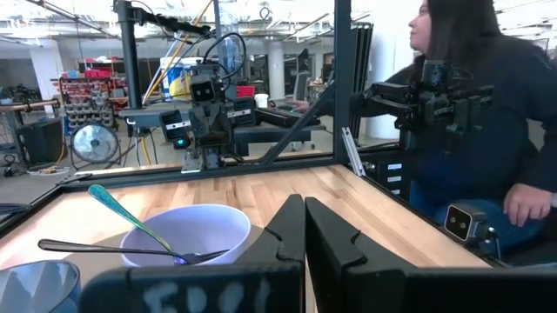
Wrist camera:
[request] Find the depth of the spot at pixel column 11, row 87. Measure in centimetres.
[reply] Approx. 341.2 centimetres.
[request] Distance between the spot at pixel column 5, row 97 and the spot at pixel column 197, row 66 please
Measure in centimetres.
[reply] Approx. 431.4 centimetres.
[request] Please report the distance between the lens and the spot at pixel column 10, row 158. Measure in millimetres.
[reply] Approx. 3152 millimetres.
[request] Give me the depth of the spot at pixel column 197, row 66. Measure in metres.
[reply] Approx. 0.552 metres.
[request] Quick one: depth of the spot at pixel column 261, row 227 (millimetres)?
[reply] Approx. 407 millimetres.
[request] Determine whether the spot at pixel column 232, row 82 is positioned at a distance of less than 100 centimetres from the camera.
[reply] Yes.
